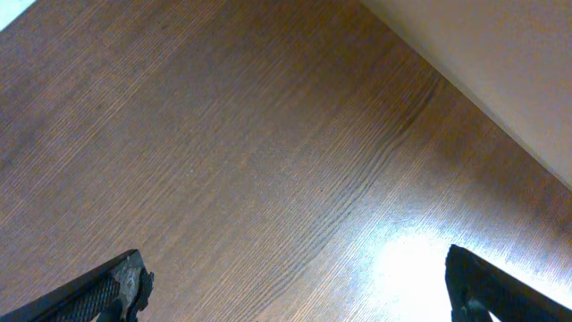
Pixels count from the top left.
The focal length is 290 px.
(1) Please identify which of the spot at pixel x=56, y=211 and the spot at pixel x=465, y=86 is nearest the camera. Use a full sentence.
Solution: The spot at pixel x=56, y=211 and the spot at pixel x=465, y=86 differ in depth, and the closer of them is the spot at pixel x=56, y=211.
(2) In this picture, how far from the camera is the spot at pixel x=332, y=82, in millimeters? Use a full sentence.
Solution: The distance from the camera to the spot at pixel x=332, y=82 is 355mm.
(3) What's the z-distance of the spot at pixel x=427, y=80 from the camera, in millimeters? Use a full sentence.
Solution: Seen from the camera, the spot at pixel x=427, y=80 lies at a depth of 372mm.
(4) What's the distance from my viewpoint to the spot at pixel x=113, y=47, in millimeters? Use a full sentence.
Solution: From the look of it, the spot at pixel x=113, y=47 is 326mm from the camera.
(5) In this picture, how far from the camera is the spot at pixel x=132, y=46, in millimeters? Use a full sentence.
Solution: The z-distance from the camera to the spot at pixel x=132, y=46 is 328mm.
